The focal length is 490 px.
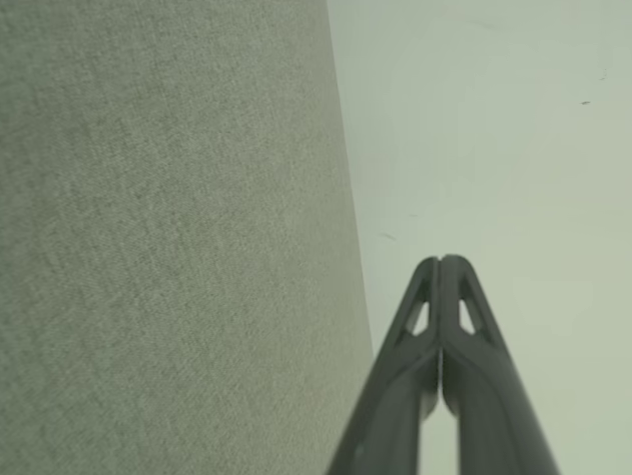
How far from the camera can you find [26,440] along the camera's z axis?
16.9 centimetres

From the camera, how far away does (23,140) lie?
0.561 ft

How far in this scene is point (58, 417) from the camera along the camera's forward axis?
0.590ft

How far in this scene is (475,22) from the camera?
0.461 meters
